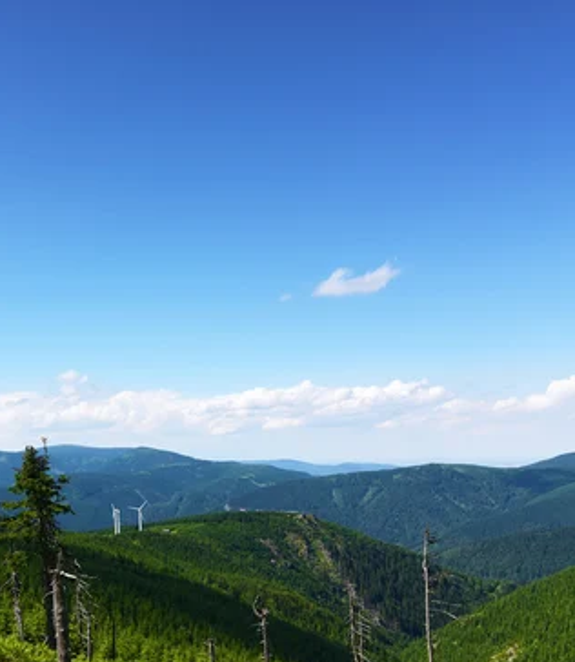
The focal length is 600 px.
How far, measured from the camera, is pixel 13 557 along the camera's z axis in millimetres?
39974

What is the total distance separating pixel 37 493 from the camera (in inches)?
1263

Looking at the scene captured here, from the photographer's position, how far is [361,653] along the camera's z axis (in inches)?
2112

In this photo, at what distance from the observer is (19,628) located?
188ft
